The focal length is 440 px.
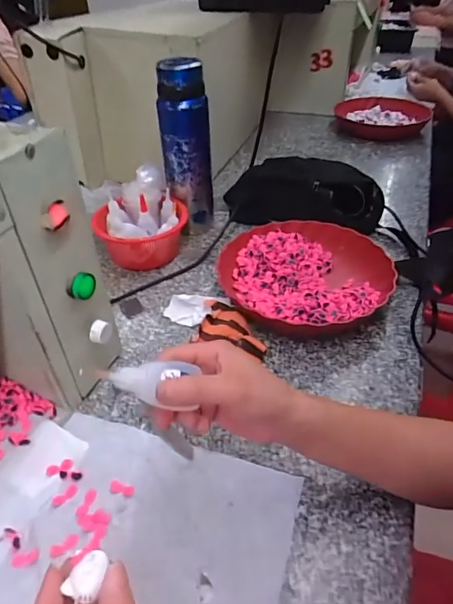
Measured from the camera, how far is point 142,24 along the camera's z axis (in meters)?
0.991

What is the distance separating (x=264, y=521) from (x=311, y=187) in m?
0.547

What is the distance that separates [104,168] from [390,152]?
73.7 centimetres

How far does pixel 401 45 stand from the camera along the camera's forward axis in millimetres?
1926

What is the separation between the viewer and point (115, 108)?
0.982 metres

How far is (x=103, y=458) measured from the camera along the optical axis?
0.451 meters

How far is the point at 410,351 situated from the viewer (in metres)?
0.559

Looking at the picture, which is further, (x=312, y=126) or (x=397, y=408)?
(x=312, y=126)

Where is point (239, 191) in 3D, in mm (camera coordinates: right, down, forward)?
(24, -196, 776)

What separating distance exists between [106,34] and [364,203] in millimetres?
530

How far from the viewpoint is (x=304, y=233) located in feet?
2.366

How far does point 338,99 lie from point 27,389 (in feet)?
4.380

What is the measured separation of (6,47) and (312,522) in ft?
5.423

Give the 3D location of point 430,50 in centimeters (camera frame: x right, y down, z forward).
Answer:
(93.7, -115.3, 201.0)

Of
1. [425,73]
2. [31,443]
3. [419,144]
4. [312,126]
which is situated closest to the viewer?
[31,443]

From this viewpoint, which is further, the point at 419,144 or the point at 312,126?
the point at 312,126

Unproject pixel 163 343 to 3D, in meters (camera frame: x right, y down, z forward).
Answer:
(-0.084, 0.055, 0.582)

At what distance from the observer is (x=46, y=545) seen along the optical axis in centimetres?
38.6

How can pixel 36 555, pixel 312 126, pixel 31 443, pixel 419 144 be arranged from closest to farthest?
pixel 36 555, pixel 31 443, pixel 419 144, pixel 312 126

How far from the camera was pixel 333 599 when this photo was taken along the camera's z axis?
1.155 ft

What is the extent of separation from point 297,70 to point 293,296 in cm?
87.5

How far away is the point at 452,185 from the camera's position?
4.780ft
